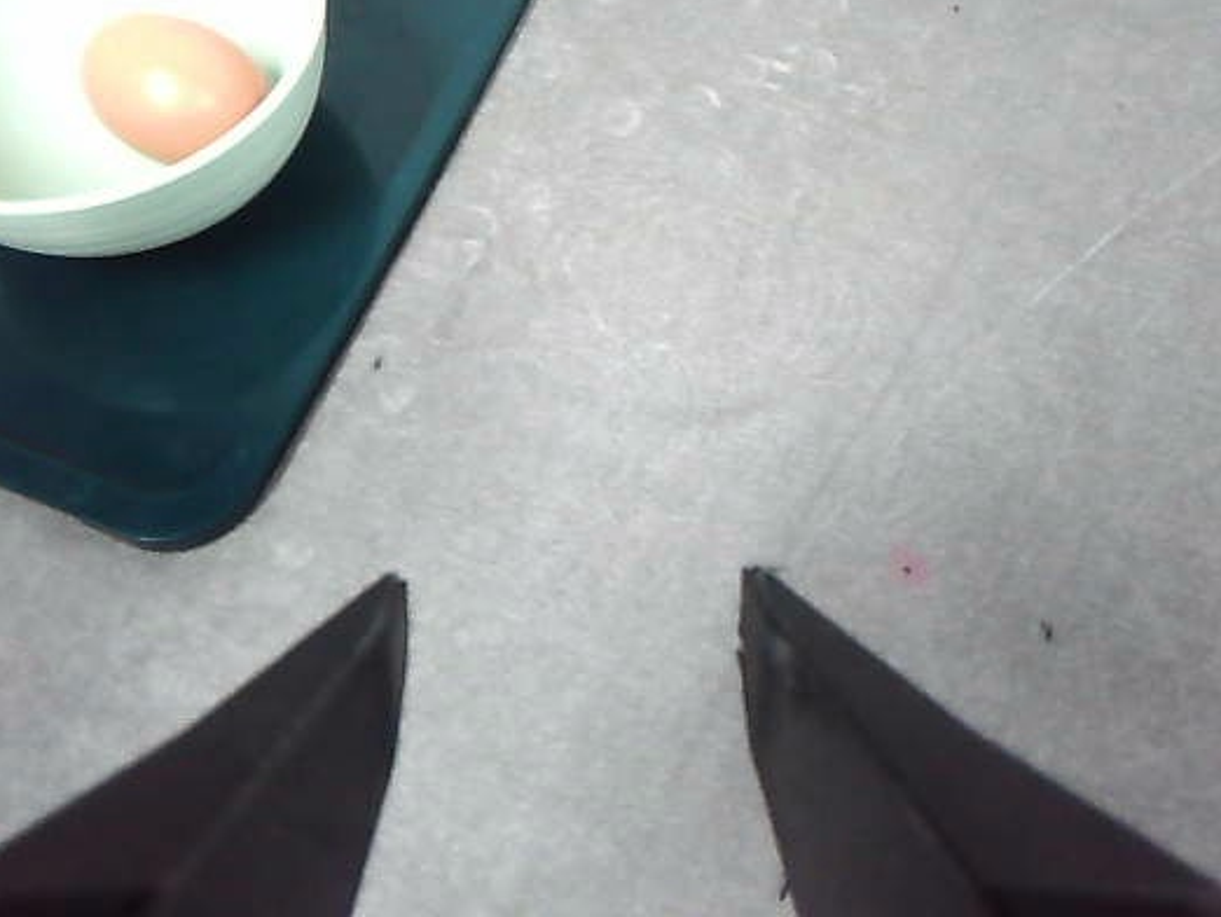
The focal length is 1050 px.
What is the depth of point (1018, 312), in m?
0.32
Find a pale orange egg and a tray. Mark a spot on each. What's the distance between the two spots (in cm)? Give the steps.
Pale orange egg: at (169, 85), depth ≈ 30.9 cm
Tray: at (134, 391), depth ≈ 30.0 cm
Difference in the image plane ≈ 8.9 cm
Depth difference = 30.9 - 30.0 = 0.9 cm
Straight-line distance = sqrt(difference in the image plane^2 + depth difference^2) = sqrt(8.9^2 + 0.9^2) = 8.9 cm
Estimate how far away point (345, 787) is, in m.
0.10
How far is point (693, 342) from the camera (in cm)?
31.4
